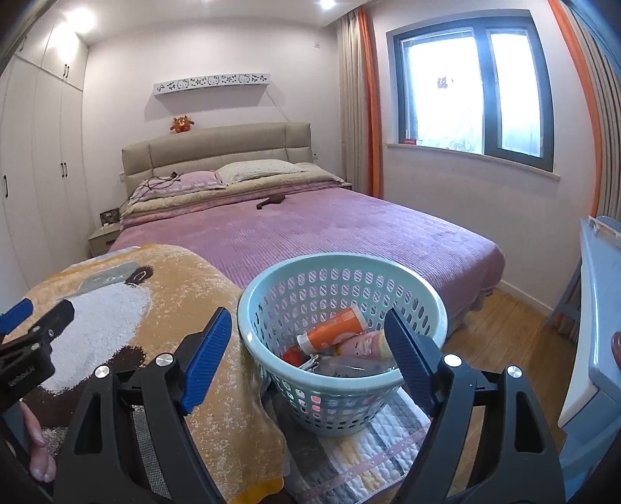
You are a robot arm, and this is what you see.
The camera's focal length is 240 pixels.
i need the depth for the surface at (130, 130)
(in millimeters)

The depth is 1583 millimeters.

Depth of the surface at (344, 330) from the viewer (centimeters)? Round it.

Estimated at 38 centimeters.

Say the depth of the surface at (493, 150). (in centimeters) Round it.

About 125 centimeters from the camera.

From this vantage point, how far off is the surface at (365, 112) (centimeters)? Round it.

The depth is 206 centimeters.

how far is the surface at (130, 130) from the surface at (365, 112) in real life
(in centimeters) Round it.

Close to 234 centimeters.

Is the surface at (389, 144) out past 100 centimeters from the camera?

yes

